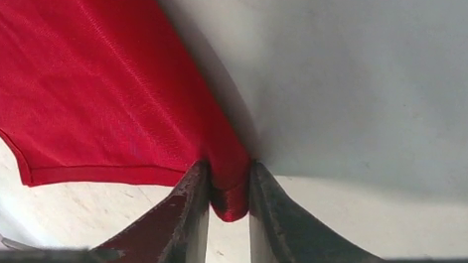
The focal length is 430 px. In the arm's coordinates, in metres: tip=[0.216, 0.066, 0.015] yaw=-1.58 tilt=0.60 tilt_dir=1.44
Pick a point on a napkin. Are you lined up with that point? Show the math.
Napkin: pixel (26, 30)
Going straight down, the gripper lands at: (228, 168)
Offset right in the picture ≈ -0.104 m
Offset up in the picture ≈ 0.016 m
Picture right, in the arm's axes = (cos(yaw), sin(yaw)) = (cos(-1.58), sin(-1.58)) = (-0.009, -1.000)
Picture up, in the arm's axes = (-sin(yaw), cos(yaw)) = (1.000, -0.009)
Move = offset right × picture right + offset up × picture up = -0.104 × (-0.009, -1.000) + 0.016 × (1.000, -0.009) = (0.017, 0.104) m
Goal = tip + move = (0.216, 0.066) + (0.017, 0.104) = (0.233, 0.170) m
Distance to move = √(0.017² + 0.104²) = 0.105 m
Lined up (within 0.02 m)? 0.105 ≥ 0.02, so no
